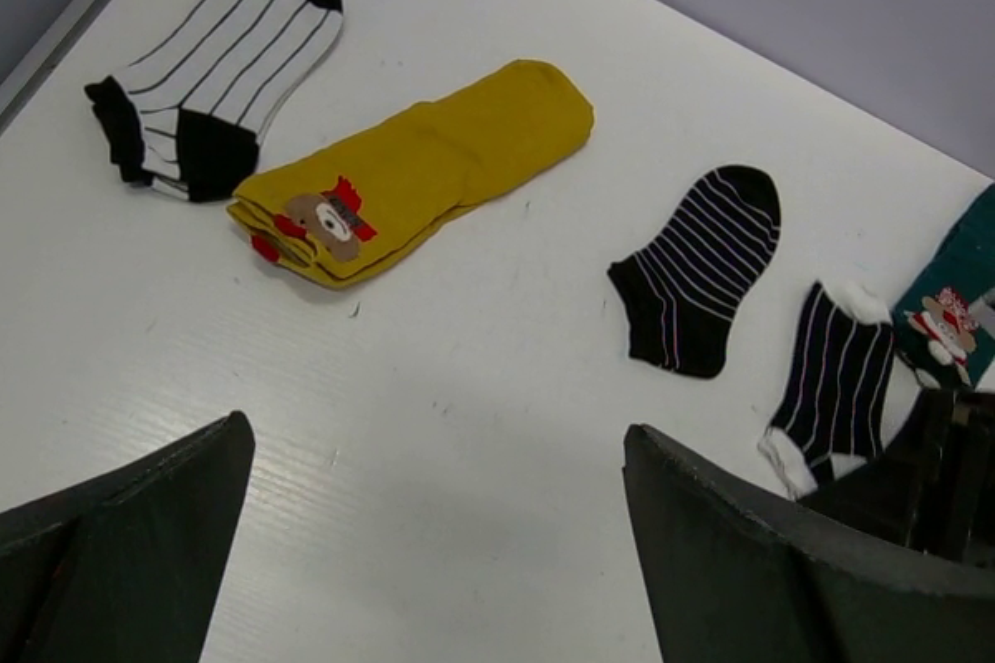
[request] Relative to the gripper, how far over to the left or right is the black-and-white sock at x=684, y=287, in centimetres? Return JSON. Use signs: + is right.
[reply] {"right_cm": 15.9}
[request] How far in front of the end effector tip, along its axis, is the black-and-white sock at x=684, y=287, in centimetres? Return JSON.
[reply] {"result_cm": 24.9}
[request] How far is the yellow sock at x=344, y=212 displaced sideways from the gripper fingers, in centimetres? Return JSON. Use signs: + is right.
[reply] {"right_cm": -6.9}
